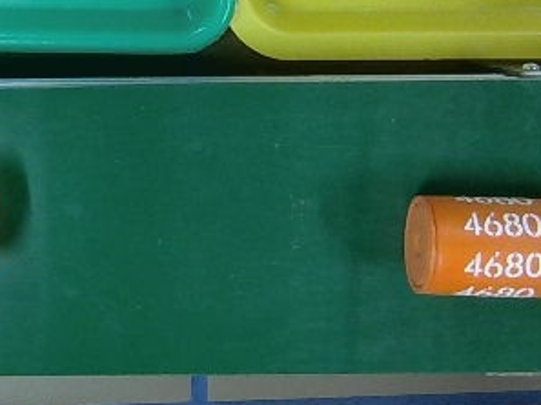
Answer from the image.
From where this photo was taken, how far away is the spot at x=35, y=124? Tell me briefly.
Roughly 39.6 cm.
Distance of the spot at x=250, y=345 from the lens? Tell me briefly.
Roughly 43.6 cm.
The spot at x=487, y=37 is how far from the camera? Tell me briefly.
Approximately 44.9 cm.
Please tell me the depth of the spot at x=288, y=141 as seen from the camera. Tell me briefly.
41.2 cm from the camera.
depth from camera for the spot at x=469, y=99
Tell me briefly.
Roughly 41.8 cm from the viewpoint.
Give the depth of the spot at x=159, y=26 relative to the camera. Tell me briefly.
About 43.2 cm.
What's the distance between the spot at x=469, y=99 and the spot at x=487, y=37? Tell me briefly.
Estimated: 4.9 cm.
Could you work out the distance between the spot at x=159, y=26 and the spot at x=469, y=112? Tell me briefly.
Estimated: 15.9 cm.
